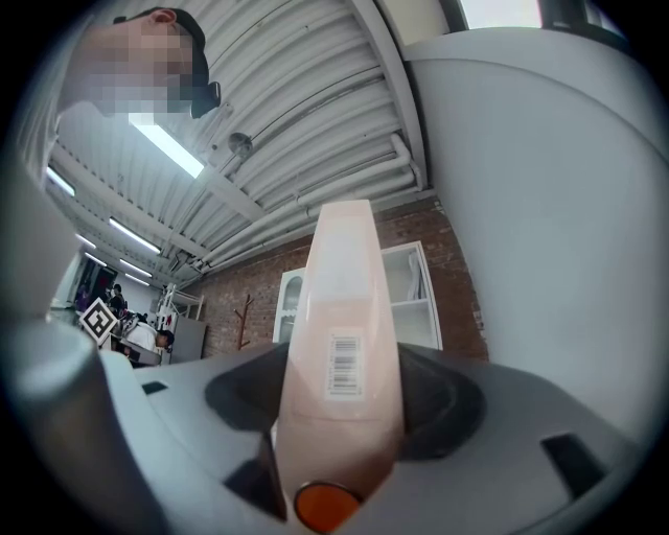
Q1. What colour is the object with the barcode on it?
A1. The object with the barcode is pale pink.

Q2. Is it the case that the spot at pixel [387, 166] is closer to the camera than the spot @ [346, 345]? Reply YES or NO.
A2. NO

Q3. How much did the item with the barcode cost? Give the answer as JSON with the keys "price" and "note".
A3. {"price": null, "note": "The photo can't show what the item cost, so I can't tell."}

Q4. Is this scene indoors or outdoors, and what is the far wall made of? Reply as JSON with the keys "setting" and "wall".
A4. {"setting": "indoors", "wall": "brick"}

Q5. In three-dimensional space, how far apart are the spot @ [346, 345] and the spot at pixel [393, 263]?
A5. Approximately 0.943 m

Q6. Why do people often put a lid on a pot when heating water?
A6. So it boils faster

